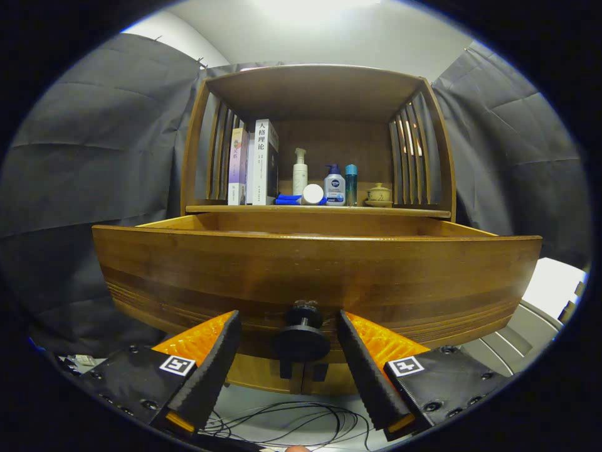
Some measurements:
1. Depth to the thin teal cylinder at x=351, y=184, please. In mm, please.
578 millimetres
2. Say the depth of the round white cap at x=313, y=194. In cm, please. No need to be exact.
35 centimetres
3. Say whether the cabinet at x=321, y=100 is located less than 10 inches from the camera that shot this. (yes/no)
no
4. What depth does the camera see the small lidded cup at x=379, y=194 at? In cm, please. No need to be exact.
57 centimetres
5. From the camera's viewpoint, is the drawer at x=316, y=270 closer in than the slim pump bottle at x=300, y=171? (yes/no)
yes
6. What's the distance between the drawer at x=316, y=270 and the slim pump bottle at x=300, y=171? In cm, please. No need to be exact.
49 centimetres
